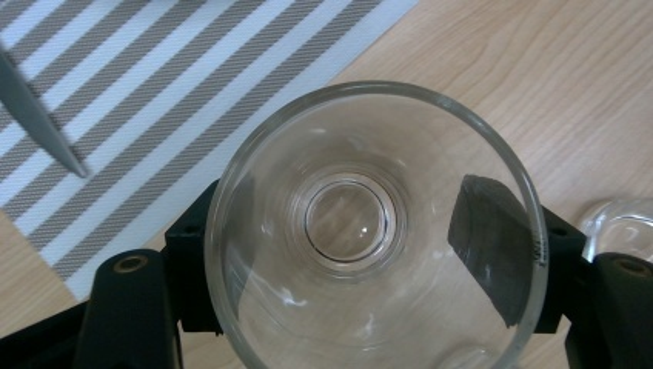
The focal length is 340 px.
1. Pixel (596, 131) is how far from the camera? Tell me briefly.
Depth: 7 in.
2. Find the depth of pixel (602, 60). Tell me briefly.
7 in from the camera.
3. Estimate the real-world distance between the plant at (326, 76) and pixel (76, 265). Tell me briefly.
I don't see the plant anywhere in the frame.
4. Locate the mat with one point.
(176, 99)
